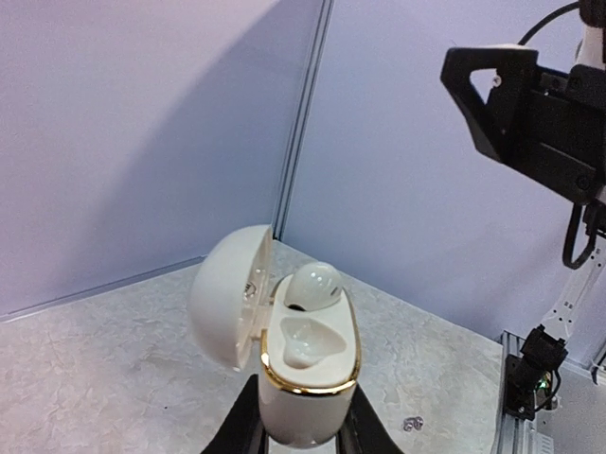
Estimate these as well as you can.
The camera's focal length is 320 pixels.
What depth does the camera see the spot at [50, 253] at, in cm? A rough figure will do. 45 centimetres
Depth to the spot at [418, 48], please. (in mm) 703 millimetres
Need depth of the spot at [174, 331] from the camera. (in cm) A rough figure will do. 50 centimetres
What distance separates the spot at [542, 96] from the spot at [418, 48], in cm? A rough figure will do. 70 centimetres
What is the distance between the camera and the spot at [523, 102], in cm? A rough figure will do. 13 centimetres
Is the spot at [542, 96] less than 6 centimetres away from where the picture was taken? no
